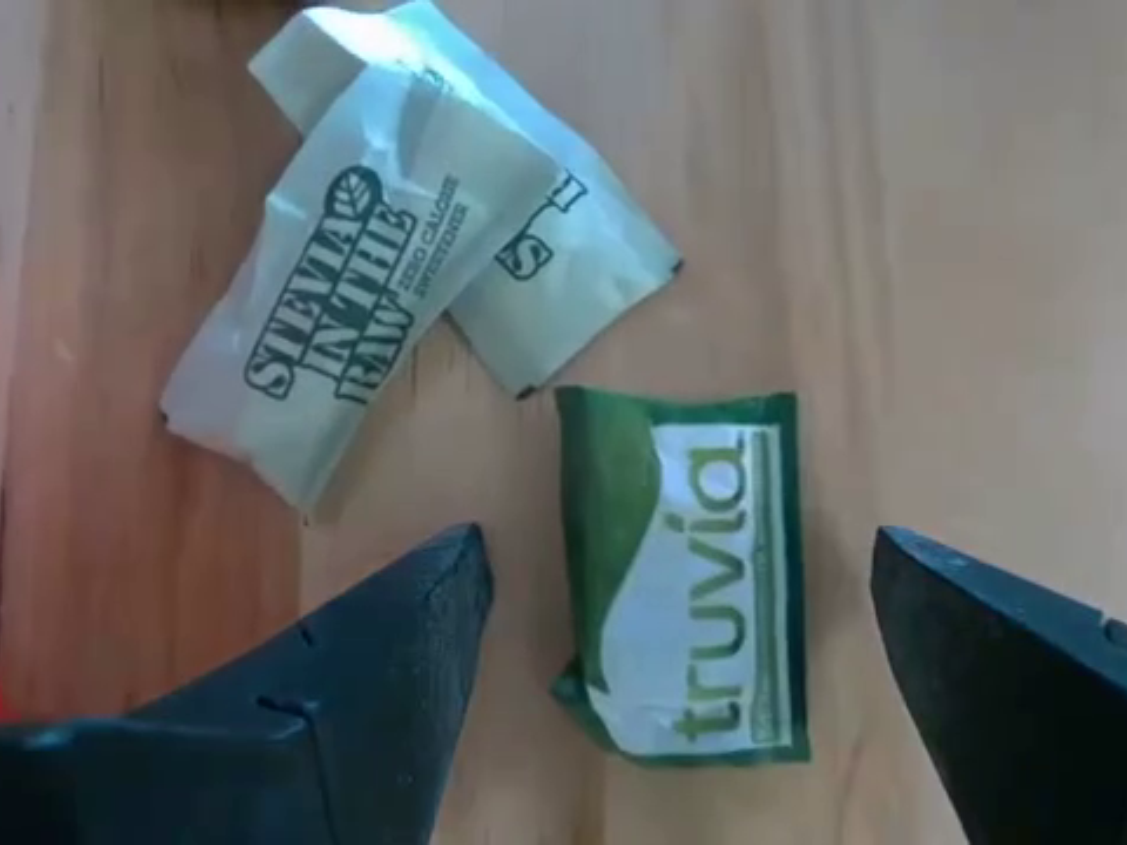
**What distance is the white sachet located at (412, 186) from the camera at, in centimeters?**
10.7

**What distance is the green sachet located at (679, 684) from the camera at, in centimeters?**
10.6

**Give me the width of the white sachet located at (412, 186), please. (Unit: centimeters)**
2.8

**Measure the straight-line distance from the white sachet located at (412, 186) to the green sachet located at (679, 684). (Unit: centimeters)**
7.9

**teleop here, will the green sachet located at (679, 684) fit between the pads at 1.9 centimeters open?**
Nope.

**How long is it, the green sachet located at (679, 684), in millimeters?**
50

